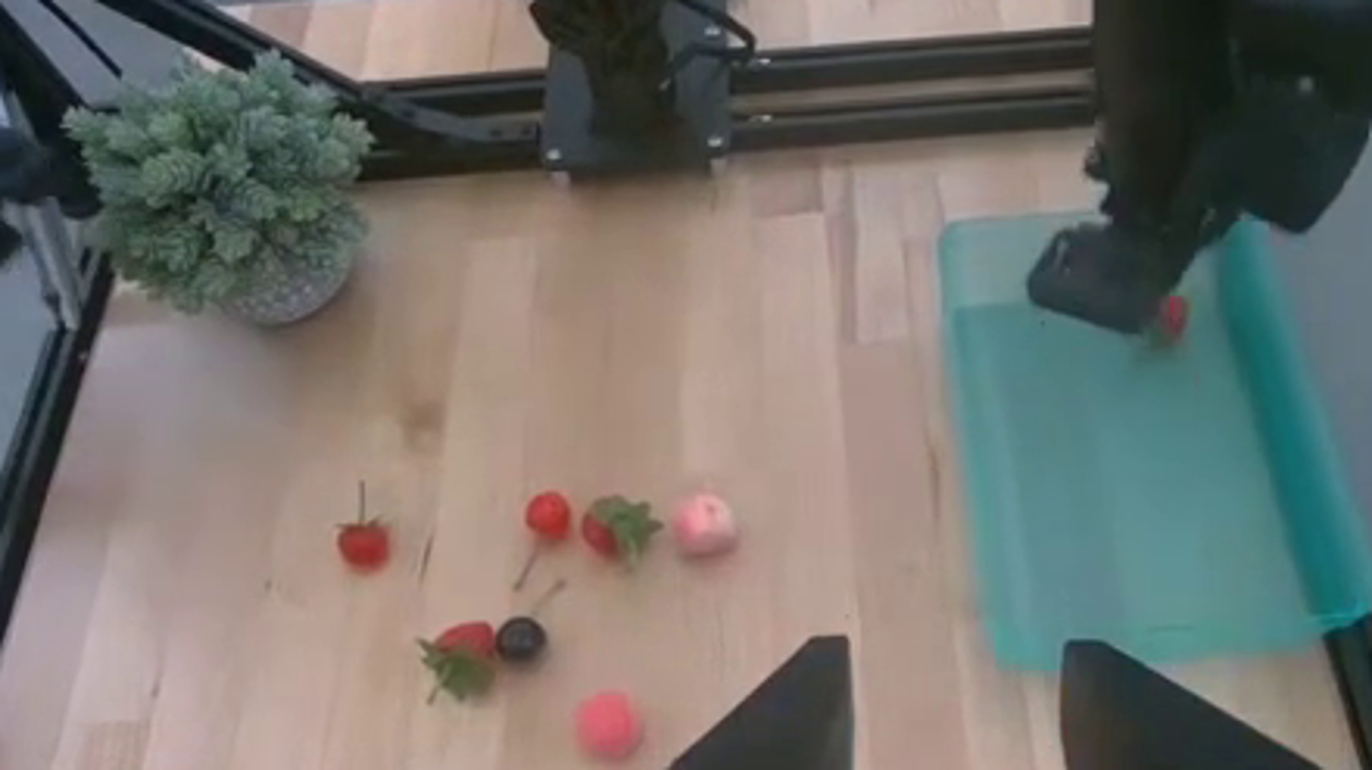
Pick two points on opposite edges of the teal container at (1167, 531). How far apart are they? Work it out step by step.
Real size ~ 19.3 cm
Edges: (962, 458), (1317, 408)
Size in the image = sqrt((1317 - 962)**2 + (458 - 408)**2) = 359 px
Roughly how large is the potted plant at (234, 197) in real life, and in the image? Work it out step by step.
Real size ~ 13.7 cm
Edges: (200, 66), (268, 322)
Size in the image = sqrt((268 - 200)**2 + (322 - 66)**2) = 265 px
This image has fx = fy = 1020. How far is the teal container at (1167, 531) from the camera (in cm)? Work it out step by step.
Depth = focal length * real size / size in the image = 1020 * 19.3 / 359 = 54.8 cm
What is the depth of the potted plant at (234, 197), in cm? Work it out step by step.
Depth = focal length * real size / size in the image = 1020 * 13.7 / 265 = 52.7 cm
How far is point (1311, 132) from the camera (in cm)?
41.2
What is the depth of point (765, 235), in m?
0.658
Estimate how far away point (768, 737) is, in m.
0.080
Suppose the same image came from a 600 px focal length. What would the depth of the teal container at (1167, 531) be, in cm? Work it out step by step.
Depth = focal length * real size / size in the image = 600 * 19.3 / 359 = 32.3 cm
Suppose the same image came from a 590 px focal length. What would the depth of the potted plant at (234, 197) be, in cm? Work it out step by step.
Depth = focal length * real size / size in the image = 590 * 13.7 / 265 = 30.5 cm
